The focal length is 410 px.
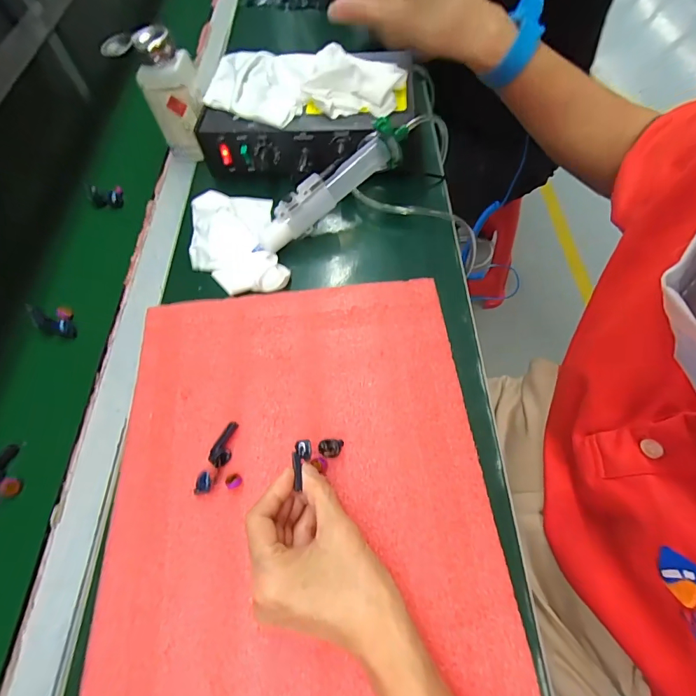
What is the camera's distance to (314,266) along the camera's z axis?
454 millimetres

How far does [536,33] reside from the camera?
30.1 cm

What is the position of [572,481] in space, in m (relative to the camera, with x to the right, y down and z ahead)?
(0.165, 0.098, 0.299)

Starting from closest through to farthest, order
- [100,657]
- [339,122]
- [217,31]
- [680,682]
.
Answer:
1. [680,682]
2. [100,657]
3. [339,122]
4. [217,31]

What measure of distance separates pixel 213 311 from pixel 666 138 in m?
0.377

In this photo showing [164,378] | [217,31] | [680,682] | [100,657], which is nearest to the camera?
[680,682]

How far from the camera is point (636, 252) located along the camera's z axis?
269 millimetres

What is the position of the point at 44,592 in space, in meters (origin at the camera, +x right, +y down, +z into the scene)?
(-0.205, 0.165, 0.274)

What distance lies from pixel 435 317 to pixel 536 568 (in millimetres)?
233

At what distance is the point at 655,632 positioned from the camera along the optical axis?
226 millimetres

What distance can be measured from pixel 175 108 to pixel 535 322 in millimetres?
1021

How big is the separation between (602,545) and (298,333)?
0.269 meters

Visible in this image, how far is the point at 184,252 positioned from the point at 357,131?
0.218m

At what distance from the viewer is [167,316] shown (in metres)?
0.369

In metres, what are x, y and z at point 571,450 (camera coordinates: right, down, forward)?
(0.166, 0.076, 0.301)

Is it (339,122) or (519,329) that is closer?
(339,122)

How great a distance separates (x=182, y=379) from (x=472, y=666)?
0.285 metres

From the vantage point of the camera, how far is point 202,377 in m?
0.342

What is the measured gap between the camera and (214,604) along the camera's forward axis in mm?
260

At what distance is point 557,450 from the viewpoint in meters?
0.326

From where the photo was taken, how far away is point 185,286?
40.1cm

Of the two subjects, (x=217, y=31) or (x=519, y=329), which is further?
(x=519, y=329)
